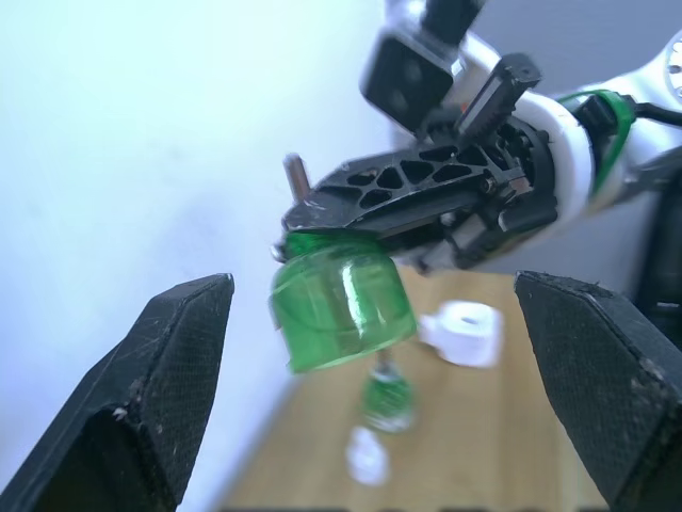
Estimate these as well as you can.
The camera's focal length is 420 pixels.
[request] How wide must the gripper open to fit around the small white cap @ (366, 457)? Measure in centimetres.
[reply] 3.5
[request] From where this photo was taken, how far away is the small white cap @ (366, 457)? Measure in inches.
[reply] 13.8
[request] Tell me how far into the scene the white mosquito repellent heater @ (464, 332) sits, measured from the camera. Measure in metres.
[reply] 0.426
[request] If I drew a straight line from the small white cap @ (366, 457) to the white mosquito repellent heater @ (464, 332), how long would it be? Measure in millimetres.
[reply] 157
